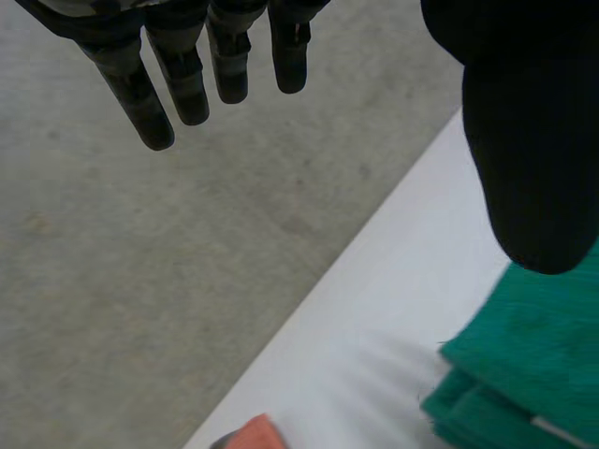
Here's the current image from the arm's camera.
Is pixel column 438, row 166 or pixel column 38, row 233 the nearer one?
Options: pixel column 438, row 166 | pixel column 38, row 233
pixel column 38, row 233
What is the distance between the camera and pixel column 226, row 350?
Options: 35 centimeters | 63 centimeters | 10 centimeters | 19 centimeters
63 centimeters
I'd like the distance from the camera to pixel column 254, row 170.
Options: 66 centimeters | 31 centimeters | 142 centimeters
66 centimeters
From the camera's point of view, is pixel column 332, row 367 or pixel column 400, row 417 farther away?
Options: pixel column 332, row 367 | pixel column 400, row 417
pixel column 332, row 367
